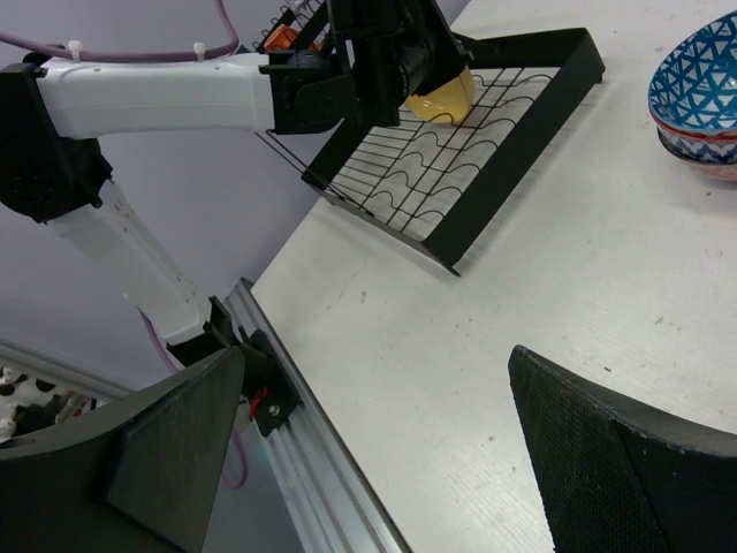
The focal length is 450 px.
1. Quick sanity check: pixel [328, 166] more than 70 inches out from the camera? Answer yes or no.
No
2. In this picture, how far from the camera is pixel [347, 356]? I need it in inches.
It's roughly 22.2 inches from the lens.
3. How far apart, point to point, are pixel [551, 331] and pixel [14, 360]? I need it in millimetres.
That's roughly 818 millimetres.
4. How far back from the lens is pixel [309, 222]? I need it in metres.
The camera is 0.836 metres from pixel [309, 222].
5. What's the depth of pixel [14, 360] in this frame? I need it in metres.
Its depth is about 0.728 metres.
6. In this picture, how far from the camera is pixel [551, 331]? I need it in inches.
Looks like 15.5 inches.
